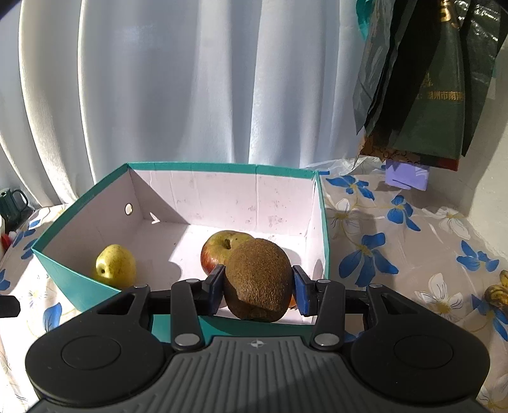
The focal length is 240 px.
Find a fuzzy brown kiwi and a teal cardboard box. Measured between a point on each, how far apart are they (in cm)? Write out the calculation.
Fuzzy brown kiwi: pixel (259, 280), depth ≈ 11.4 cm
Teal cardboard box: pixel (63, 268), depth ≈ 15.3 cm
Difference across the image ≈ 17.2 cm
Depth difference = 15.3 − 11.4 = 3.9 cm
Total distance = √(difference across the image² + depth difference²) = √(17.2² + 3.9²) = 17.6 cm
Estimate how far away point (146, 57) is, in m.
0.324
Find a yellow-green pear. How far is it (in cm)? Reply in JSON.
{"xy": [116, 265], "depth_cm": 22.6}
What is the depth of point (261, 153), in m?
0.501
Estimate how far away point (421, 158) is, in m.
0.292
